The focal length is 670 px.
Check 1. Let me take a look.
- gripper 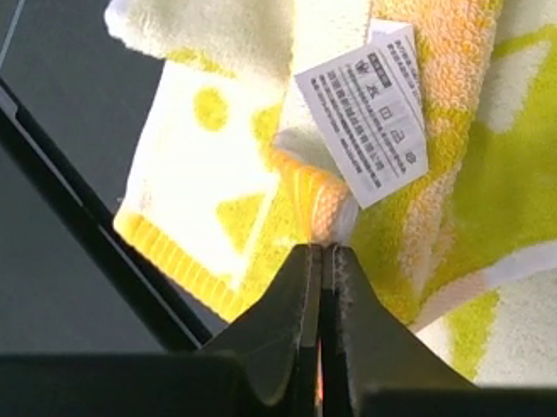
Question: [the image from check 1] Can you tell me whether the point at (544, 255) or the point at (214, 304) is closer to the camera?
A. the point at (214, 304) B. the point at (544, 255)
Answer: B

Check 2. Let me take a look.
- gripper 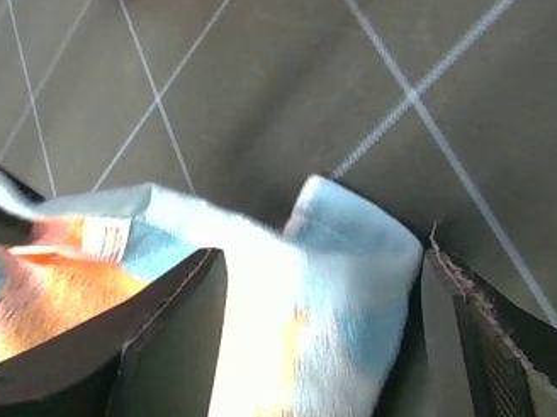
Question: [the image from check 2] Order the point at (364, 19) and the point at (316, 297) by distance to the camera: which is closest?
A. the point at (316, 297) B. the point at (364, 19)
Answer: A

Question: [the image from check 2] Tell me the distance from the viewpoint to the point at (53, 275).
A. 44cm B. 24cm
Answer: B

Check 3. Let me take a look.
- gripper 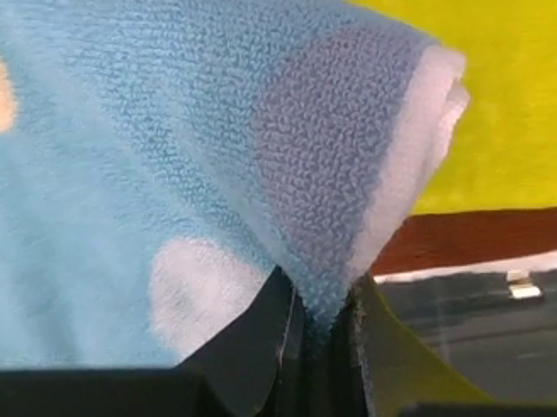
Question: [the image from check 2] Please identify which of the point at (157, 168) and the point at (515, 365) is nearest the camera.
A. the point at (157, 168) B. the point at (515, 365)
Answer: B

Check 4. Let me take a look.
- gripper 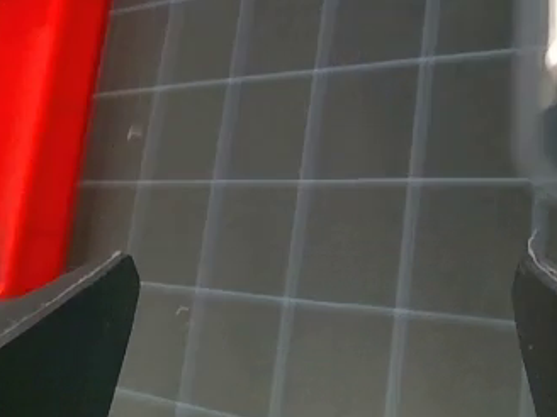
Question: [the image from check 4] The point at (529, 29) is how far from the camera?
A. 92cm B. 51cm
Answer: B

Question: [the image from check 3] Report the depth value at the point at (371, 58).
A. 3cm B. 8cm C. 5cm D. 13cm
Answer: D

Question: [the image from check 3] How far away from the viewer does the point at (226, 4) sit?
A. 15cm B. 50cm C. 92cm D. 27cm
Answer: A

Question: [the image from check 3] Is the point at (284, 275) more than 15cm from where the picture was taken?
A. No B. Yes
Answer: A

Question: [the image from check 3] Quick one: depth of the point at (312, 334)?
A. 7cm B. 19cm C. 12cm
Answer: C

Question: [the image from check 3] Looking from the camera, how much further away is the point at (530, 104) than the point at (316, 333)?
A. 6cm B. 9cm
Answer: B

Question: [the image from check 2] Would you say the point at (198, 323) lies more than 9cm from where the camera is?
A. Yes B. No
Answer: A

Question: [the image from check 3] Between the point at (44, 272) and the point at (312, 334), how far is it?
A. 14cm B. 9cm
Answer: A

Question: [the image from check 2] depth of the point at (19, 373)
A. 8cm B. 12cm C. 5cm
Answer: A

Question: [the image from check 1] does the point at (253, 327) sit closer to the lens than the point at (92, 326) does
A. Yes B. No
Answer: A

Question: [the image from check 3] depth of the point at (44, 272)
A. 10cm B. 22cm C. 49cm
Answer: B

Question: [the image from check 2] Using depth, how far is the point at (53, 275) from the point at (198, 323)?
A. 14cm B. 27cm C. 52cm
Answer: A

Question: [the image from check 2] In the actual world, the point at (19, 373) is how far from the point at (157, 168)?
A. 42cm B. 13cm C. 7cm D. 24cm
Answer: D

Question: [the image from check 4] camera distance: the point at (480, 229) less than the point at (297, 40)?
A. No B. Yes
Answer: B

